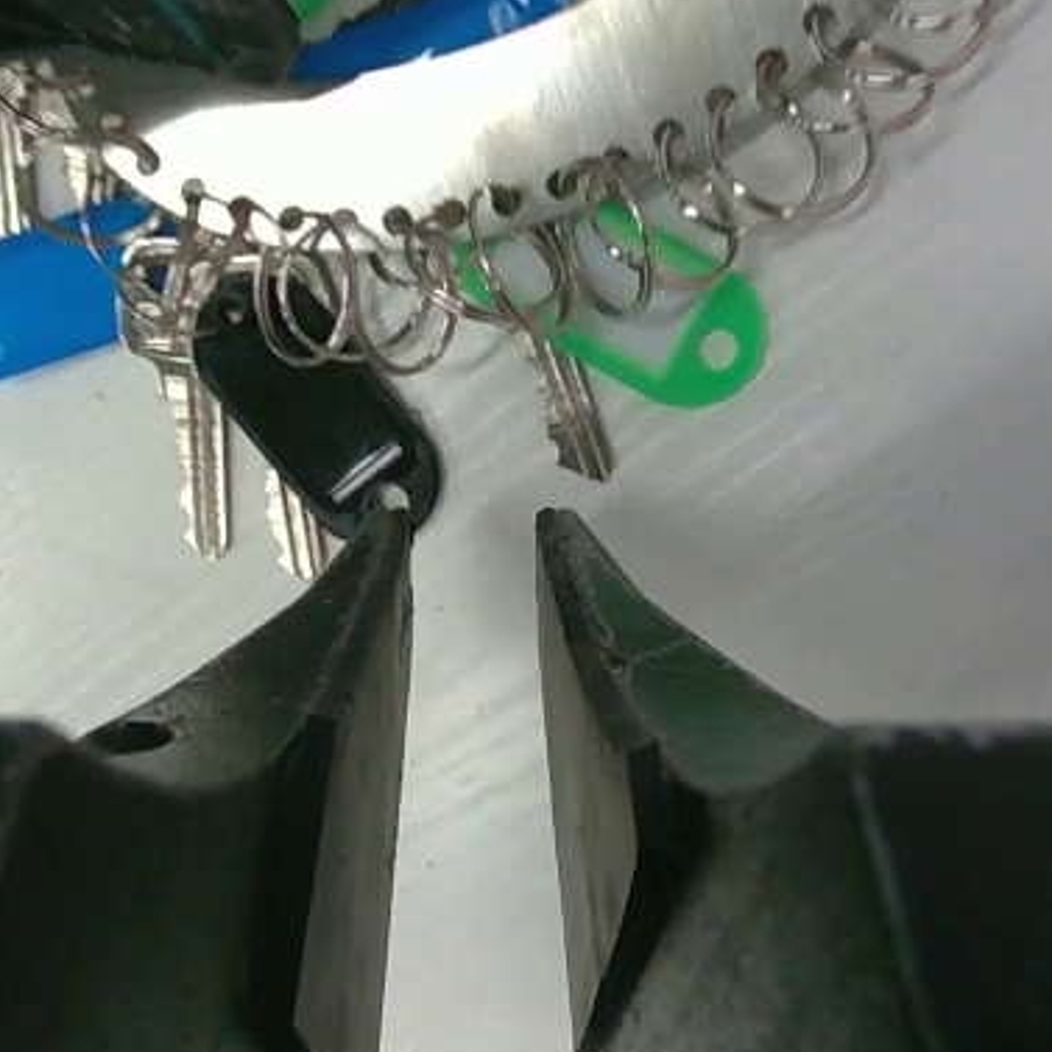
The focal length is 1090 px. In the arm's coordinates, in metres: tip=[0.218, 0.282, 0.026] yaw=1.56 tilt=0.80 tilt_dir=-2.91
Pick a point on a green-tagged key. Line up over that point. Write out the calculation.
Green-tagged key: at (696, 358)
Going straight down, the gripper lands at: (507, 499)
Offset right in the picture ≈ 0.029 m
Offset up in the picture ≈ 0.022 m
Picture right, in the arm's axes = (cos(yaw), sin(yaw)) = (cos(1.56), sin(1.56)) = (0.011, 1.000)
Picture up, in the arm's axes = (-sin(yaw), cos(yaw)) = (-1.000, 0.011)
Move = offset right · picture right + offset up · picture up = 0.029 · (0.011, 1.000) + 0.022 · (-1.000, 0.011) = (-0.022, 0.029) m
New position = tip + move = (0.218, 0.282) + (-0.022, 0.029) = (0.196, 0.311) m
Length of the move = √((-0.022)² + 0.029²) = 0.036 m
Lined up before the move (within 0.02 m)? 0.036 ≥ 0.02, so no
